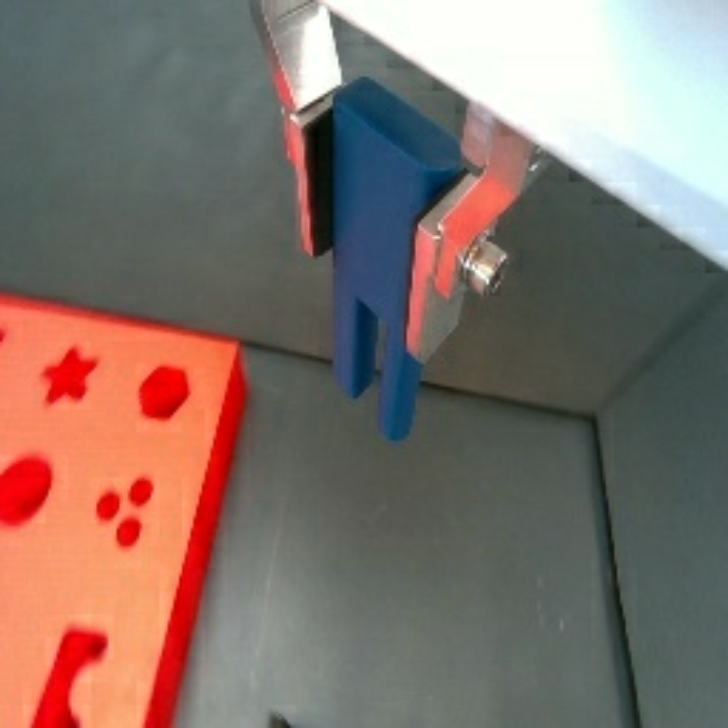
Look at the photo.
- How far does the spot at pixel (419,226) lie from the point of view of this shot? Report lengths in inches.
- around 4.3 in
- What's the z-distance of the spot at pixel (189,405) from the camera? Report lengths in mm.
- around 312 mm
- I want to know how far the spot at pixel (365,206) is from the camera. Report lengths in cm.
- around 13.0 cm
